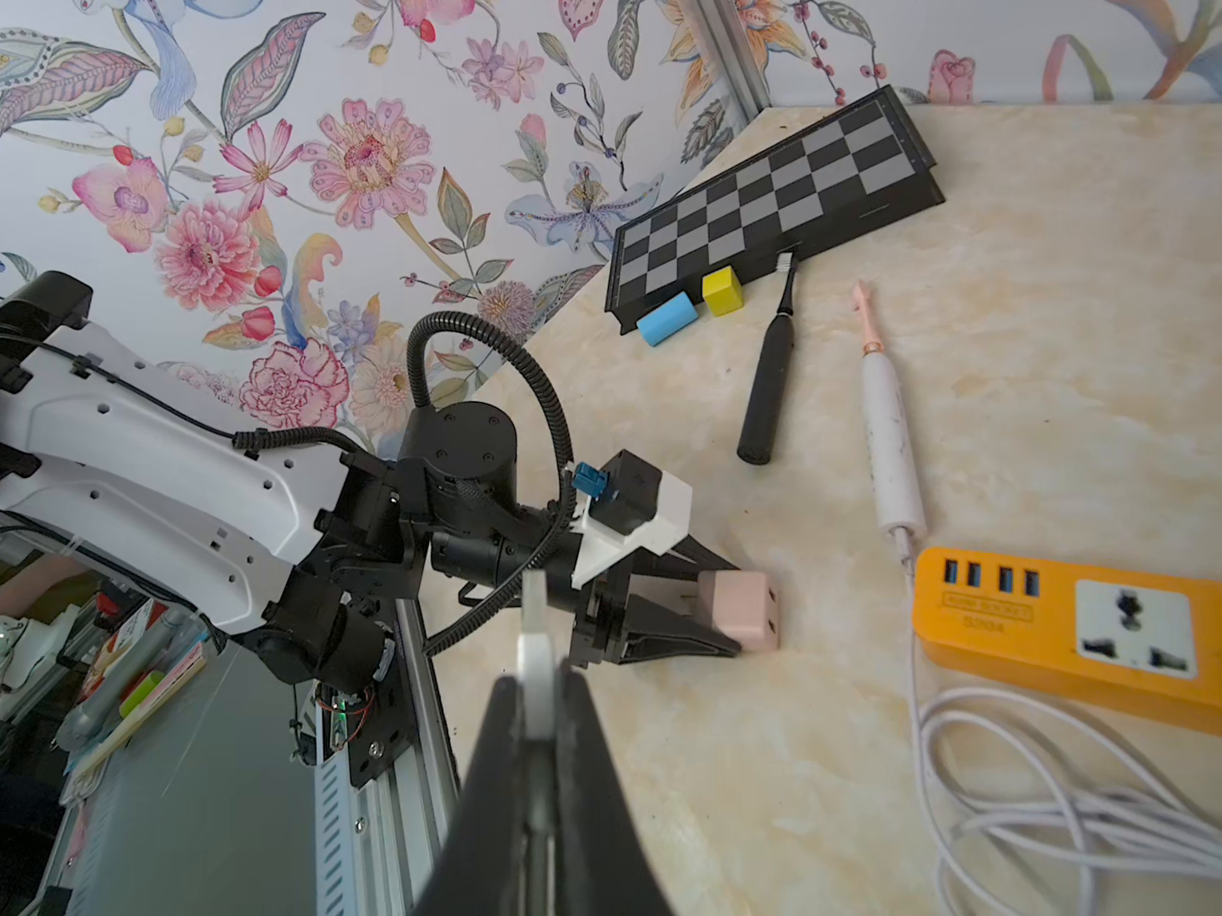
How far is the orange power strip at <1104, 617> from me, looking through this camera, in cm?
approx. 24.4 cm
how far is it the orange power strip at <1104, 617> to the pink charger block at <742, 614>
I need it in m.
approx. 0.161 m
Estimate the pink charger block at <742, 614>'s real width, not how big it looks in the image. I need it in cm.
approx. 4.7 cm
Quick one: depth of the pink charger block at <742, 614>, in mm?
approx. 342 mm
